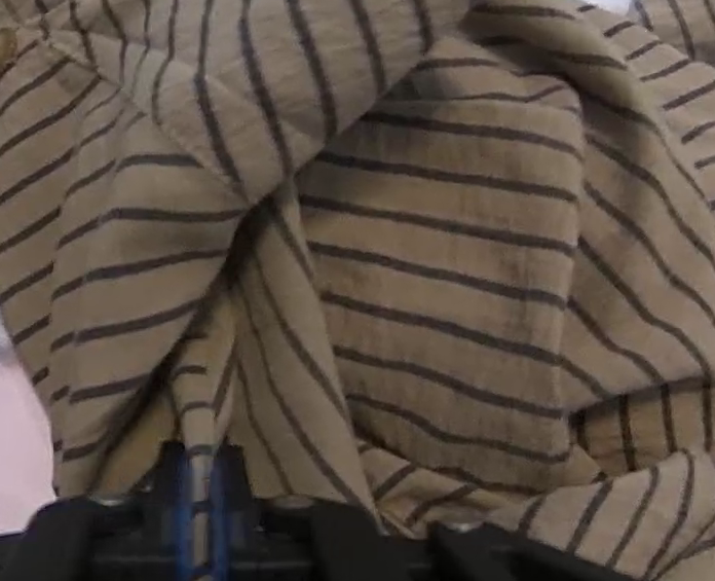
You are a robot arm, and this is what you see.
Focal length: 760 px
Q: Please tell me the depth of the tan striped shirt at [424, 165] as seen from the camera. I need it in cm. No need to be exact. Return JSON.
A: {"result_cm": 18}
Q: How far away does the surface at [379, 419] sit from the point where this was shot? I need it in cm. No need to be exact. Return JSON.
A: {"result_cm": 18}
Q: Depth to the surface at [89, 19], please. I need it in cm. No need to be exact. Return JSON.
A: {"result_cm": 18}
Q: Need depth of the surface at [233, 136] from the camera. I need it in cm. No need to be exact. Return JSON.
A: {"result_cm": 15}
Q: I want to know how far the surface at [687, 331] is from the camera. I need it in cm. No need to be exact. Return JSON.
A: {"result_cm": 18}
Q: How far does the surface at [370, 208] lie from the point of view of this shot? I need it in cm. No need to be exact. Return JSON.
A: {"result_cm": 19}
